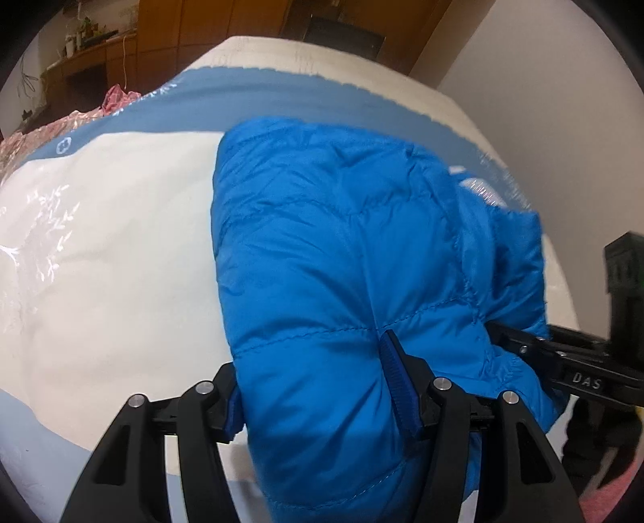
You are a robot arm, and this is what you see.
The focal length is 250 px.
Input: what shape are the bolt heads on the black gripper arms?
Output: They're round.
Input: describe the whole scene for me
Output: A bright blue quilted item, folded up, sits on a white and blue-grey surface that looks like a bed, with black gripper jaws at the near side. Brown wood furniture is at the back and a plain pale wall is on the right.
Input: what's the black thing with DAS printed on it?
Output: part of the gripper hardware
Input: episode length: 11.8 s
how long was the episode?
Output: The episode was 11.8 s long.
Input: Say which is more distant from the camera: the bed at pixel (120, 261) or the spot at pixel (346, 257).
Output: the bed
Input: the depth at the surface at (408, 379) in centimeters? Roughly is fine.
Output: 8 cm
